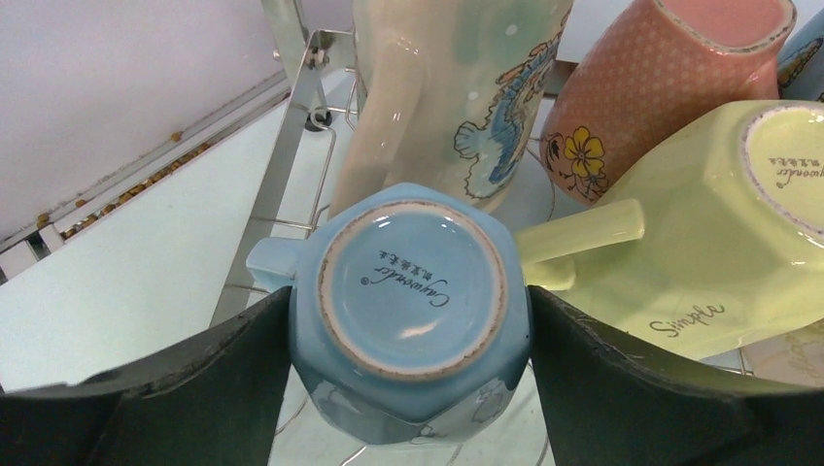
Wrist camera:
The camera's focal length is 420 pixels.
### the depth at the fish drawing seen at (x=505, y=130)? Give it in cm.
17 cm

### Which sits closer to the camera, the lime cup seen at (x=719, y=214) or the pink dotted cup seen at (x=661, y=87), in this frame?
The lime cup

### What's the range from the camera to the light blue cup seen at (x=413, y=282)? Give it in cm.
11 cm

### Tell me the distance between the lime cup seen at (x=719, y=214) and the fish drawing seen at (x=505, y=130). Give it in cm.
8 cm

